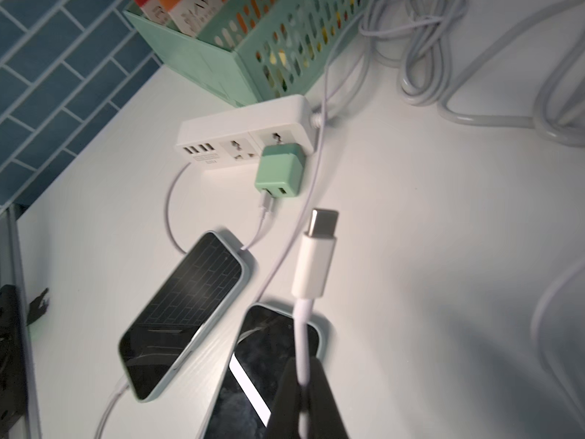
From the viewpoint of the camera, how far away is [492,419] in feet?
0.455

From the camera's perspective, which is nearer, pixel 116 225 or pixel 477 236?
pixel 477 236

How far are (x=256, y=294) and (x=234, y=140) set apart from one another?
149 mm

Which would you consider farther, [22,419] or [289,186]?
[22,419]

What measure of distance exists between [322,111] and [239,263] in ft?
0.513

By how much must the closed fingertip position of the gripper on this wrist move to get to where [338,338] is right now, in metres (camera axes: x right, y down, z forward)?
(0.033, 0.032, 0.092)

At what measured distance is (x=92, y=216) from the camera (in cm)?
38.3

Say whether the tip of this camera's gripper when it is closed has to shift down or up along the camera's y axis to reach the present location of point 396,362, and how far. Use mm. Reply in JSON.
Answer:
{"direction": "down", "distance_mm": 39}

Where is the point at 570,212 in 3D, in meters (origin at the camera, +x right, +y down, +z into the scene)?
(0.190, -0.004, 0.165)

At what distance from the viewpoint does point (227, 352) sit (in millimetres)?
216

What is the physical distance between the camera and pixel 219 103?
382mm

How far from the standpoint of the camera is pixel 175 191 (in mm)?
332

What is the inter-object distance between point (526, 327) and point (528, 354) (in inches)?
0.56

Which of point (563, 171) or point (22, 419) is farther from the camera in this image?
point (22, 419)

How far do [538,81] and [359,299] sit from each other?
0.233 metres

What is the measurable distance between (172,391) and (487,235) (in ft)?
0.943

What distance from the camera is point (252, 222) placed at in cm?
26.2

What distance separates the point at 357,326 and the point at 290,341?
2.04 inches

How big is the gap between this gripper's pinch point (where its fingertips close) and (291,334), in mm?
100

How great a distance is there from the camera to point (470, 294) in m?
0.167

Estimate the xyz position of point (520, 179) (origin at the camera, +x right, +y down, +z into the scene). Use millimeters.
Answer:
(173, -29, 185)

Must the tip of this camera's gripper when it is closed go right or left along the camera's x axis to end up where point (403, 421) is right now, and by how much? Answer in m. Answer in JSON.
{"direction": "right", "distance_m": 0.069}

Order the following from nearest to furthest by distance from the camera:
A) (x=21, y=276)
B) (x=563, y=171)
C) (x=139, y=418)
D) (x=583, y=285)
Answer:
(x=583, y=285), (x=563, y=171), (x=139, y=418), (x=21, y=276)

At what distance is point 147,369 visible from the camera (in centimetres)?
22.7

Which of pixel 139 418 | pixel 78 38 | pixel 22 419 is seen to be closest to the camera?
pixel 139 418

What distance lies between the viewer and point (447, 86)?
241 mm

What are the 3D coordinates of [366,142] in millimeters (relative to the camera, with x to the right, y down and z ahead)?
(75, -72, 248)
